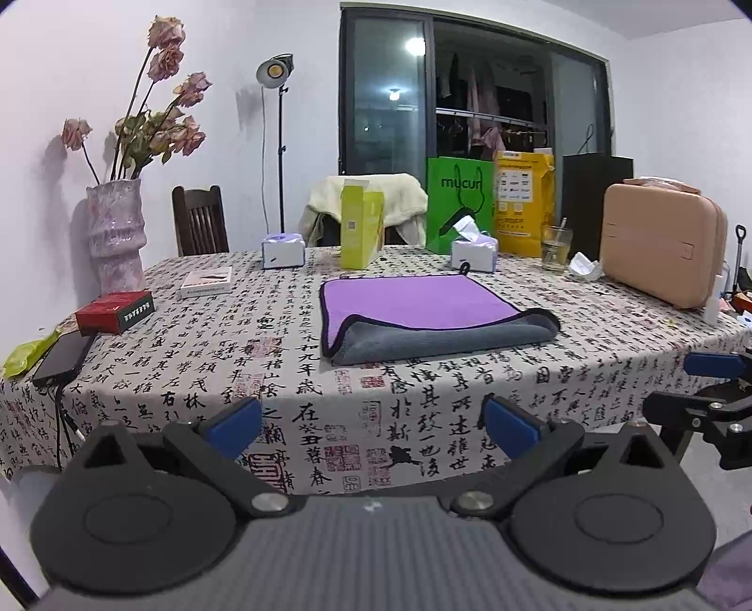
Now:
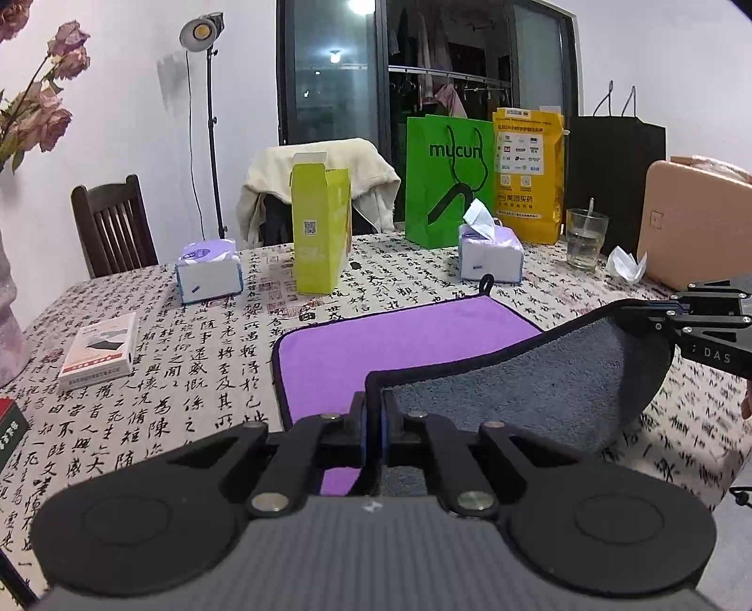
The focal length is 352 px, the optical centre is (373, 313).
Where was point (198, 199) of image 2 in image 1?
[266, 213]
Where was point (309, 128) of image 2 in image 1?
[367, 162]
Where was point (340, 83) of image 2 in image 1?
[397, 121]
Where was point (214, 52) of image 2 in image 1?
[285, 89]
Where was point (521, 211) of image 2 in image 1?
[515, 230]
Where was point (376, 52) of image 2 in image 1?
[425, 97]
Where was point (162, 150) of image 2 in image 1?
[238, 169]
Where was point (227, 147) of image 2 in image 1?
[293, 173]
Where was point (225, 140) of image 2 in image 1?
[291, 165]
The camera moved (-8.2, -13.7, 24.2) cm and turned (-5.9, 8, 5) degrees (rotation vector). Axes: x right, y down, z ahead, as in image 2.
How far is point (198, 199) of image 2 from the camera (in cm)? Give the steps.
Match in image 1: (266, 213)
Lens distortion: too large to triangulate
Depth by eye ≈ 155.3 cm
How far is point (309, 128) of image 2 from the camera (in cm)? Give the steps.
Match in image 1: (367, 162)
Lens distortion: too large to triangulate
Depth by eye ≈ 191.1 cm
